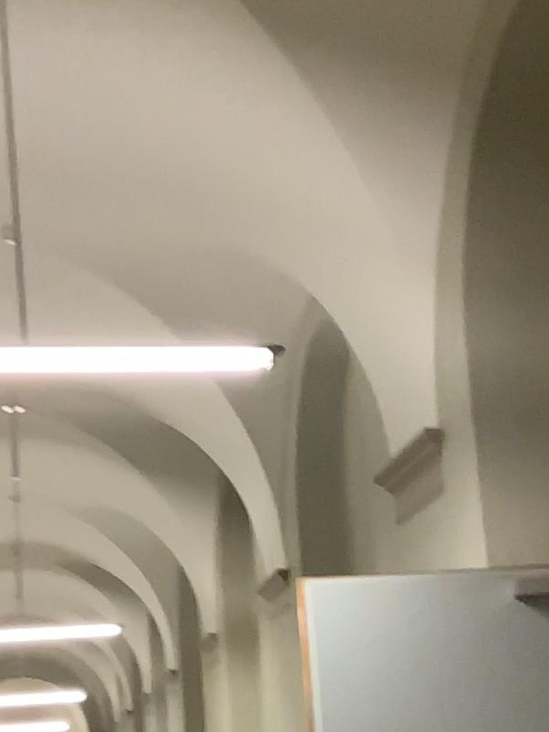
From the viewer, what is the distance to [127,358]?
437 cm

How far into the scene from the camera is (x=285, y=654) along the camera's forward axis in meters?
4.79

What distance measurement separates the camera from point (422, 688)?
15.4 ft

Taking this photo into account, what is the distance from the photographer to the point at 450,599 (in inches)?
189

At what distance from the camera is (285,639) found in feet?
15.7
